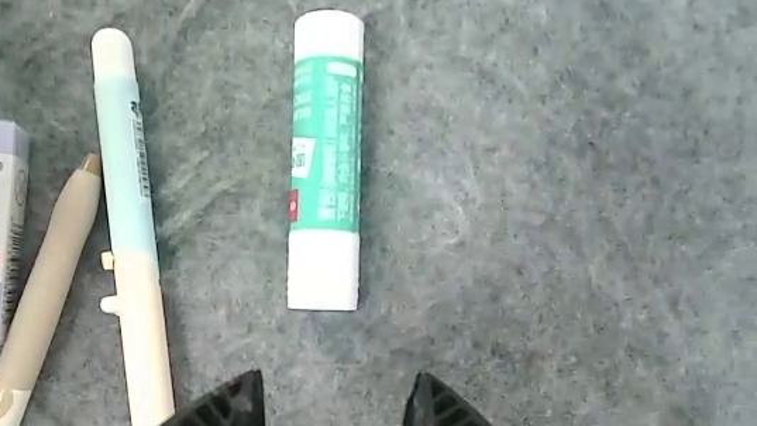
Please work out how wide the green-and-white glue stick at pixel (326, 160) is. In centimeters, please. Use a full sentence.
Measured across, the green-and-white glue stick at pixel (326, 160) comes to 1.9 centimeters.
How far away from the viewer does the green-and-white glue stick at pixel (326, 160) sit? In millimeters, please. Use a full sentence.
From the lens, the green-and-white glue stick at pixel (326, 160) is about 177 millimeters away.
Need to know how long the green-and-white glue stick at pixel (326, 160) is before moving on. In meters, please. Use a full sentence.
Lengthwise, the green-and-white glue stick at pixel (326, 160) comes in at around 0.085 meters.
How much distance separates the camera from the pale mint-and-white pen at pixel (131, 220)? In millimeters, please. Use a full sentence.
The distance between the lens and the pale mint-and-white pen at pixel (131, 220) is 179 millimeters.
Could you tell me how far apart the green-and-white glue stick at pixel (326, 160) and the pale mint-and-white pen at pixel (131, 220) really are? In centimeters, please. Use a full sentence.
The distance from the green-and-white glue stick at pixel (326, 160) to the pale mint-and-white pen at pixel (131, 220) is 5.7 centimeters.
